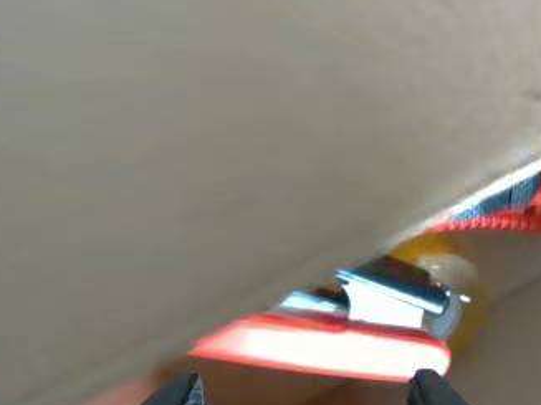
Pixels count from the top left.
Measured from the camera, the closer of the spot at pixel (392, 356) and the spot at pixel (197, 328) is the spot at pixel (197, 328).
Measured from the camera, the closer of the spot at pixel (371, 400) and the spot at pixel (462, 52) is the spot at pixel (462, 52).
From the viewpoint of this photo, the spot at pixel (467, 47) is 68 millimeters away.
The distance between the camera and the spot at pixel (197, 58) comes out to 74 millimeters.
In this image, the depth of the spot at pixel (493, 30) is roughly 68 millimeters.
